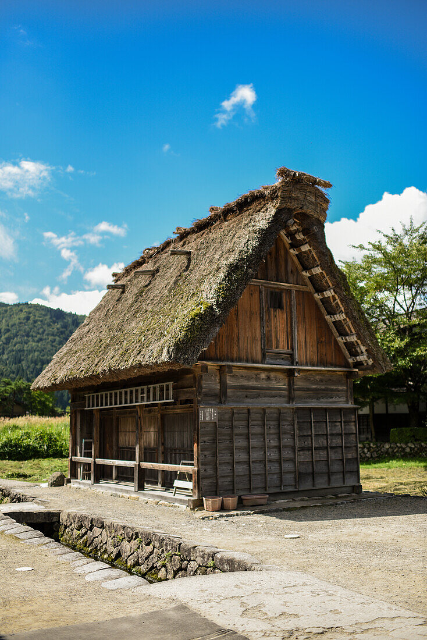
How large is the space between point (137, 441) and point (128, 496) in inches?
53.8

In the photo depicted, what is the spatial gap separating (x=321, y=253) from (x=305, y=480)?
215 inches

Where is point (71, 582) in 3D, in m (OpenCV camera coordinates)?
(-1.62, 2.98, 5.98)

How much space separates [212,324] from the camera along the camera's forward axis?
1065cm

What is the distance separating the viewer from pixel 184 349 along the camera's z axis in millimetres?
10250

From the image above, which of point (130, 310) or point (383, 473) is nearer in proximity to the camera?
point (130, 310)

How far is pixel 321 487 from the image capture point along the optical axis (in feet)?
42.1

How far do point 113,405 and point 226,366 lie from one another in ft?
14.0

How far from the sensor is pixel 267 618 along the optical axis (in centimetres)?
412

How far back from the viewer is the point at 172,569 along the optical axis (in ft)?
21.9

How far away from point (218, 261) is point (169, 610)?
830 cm

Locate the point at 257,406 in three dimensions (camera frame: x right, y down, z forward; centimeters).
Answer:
(99, 197, 1190)

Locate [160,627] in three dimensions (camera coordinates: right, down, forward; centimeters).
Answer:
(-42, 240, 411)

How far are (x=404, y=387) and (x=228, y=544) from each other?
62.7 ft

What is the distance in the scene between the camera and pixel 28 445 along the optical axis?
2469cm

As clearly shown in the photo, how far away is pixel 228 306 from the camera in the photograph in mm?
10914

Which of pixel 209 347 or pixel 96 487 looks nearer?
pixel 209 347

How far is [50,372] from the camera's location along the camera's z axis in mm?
16438

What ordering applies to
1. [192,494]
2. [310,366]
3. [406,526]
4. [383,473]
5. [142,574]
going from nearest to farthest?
1. [142,574]
2. [406,526]
3. [192,494]
4. [310,366]
5. [383,473]

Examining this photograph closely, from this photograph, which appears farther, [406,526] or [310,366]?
[310,366]

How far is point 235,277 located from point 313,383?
3.74 m

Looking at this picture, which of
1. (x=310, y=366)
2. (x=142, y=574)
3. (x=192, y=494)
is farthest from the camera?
(x=310, y=366)

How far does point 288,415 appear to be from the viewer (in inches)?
493
